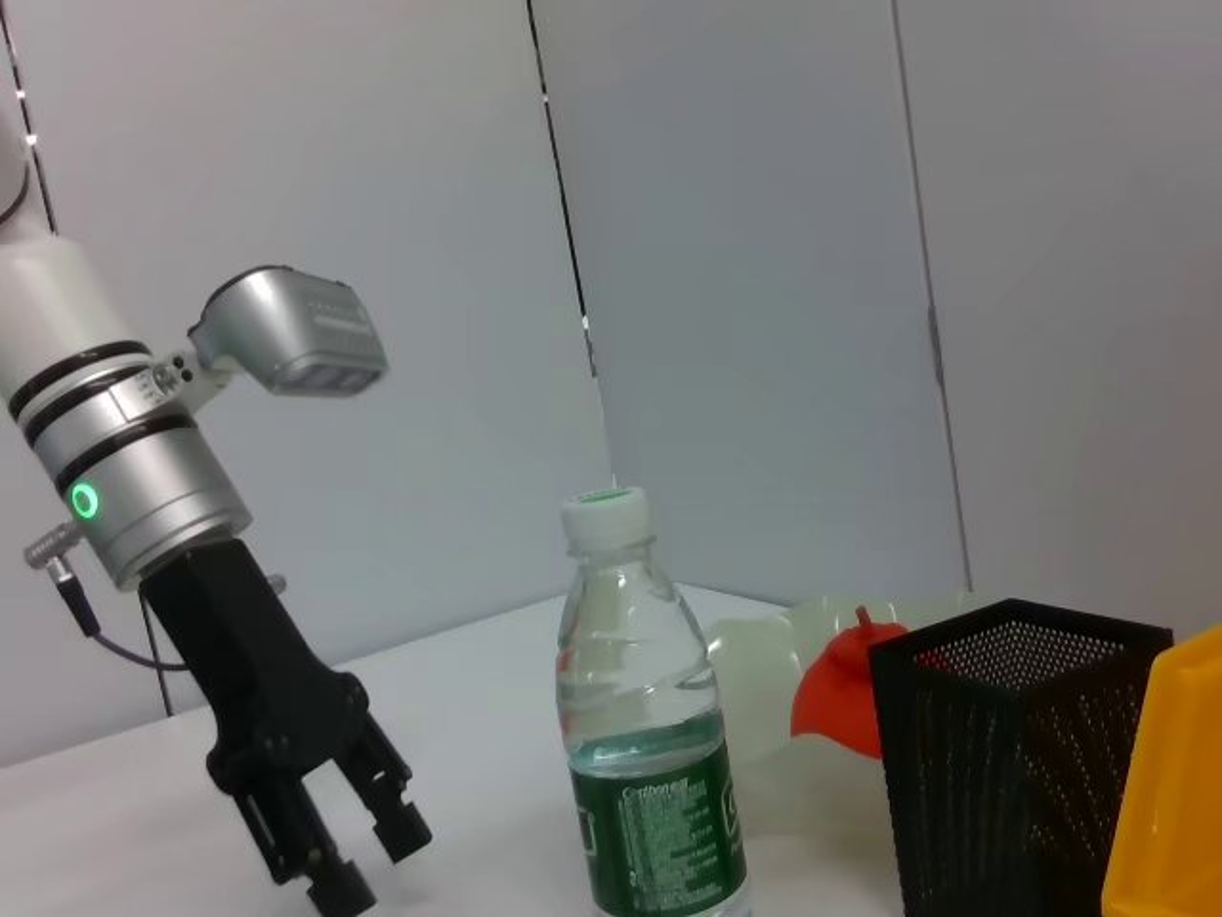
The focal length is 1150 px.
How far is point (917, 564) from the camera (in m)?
0.74
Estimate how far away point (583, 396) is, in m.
1.03
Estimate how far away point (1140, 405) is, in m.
0.58
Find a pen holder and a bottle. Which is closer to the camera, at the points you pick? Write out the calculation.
Pen holder: pixel (1014, 765), depth ≈ 35.8 cm
Bottle: pixel (640, 765), depth ≈ 40.7 cm
Compare the depths: 35.8 < 40.7
Answer: pen holder
